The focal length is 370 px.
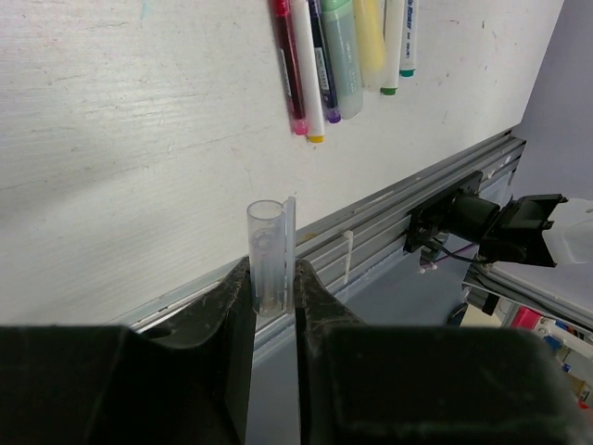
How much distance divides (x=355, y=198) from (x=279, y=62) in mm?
165

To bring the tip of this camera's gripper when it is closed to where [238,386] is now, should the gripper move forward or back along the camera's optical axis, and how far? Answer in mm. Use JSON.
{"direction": "back", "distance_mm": 81}

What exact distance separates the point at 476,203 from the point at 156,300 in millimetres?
441

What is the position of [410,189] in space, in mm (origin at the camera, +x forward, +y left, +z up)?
(443, -148, 44)

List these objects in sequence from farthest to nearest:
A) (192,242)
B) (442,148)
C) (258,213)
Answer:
(442,148) → (192,242) → (258,213)

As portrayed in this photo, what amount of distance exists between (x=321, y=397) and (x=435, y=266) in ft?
2.021

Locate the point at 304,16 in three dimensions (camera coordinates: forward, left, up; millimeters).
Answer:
(211, -9, 123)

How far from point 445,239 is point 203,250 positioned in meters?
0.465

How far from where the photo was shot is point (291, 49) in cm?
21.8

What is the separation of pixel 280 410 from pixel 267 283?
0.368 m

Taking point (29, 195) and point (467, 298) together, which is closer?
point (29, 195)

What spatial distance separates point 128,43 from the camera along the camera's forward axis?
0.163 metres

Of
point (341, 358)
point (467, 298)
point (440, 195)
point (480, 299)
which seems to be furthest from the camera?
point (480, 299)

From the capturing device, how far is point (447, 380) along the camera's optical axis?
0.031m

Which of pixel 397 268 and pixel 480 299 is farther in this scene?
pixel 480 299

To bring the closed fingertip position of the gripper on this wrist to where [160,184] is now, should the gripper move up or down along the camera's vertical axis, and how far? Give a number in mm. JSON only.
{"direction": "up", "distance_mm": 40}

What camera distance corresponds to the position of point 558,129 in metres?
0.641

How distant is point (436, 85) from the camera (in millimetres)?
376

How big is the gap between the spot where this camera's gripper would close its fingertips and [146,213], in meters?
0.096

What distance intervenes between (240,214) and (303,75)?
0.101m

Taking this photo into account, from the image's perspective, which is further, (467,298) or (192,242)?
(467,298)

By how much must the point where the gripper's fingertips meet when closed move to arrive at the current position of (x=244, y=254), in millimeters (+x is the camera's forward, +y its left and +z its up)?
(125, 29, -5)

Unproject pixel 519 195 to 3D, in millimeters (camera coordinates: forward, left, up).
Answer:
(737, -470, 63)

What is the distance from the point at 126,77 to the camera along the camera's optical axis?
0.168 m

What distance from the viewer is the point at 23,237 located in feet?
0.543

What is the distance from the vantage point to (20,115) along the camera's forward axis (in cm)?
14.6

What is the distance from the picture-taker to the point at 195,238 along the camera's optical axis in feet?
0.775
